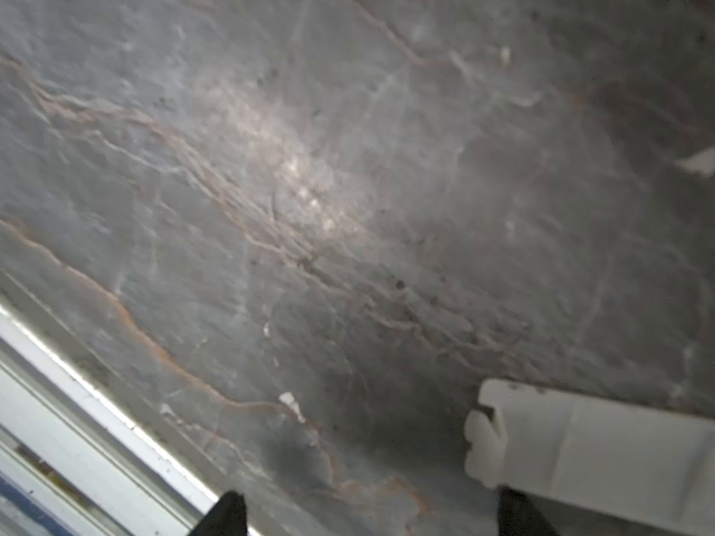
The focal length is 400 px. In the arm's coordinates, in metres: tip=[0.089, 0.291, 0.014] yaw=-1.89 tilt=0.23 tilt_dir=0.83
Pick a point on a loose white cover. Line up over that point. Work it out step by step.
Loose white cover: at (638, 463)
Spot straight below the gripper: (375, 487)
Offset right in the image: about 0.056 m
Offset up in the image: about 0.018 m
Image right, in the arm's axes = (cos(yaw), sin(yaw)) = (cos(-1.89), sin(-1.89)) = (-0.314, -0.949)
Image up, in the arm's axes = (-sin(yaw), cos(yaw)) = (0.949, -0.314)
Move = offset right * image right + offset up * image up = 0.056 * (-0.314, -0.949) + 0.018 * (0.949, -0.314) = (-0.001, -0.059) m
New position = tip + move = (0.089, 0.291) + (-0.001, -0.059) = (0.088, 0.232) m
Distance to move = sqrt((-0.001)^2 + (-0.059)^2) = 0.059 m
Lined up before the move (within 0.02 m)? 0.059 >= 0.02, so no
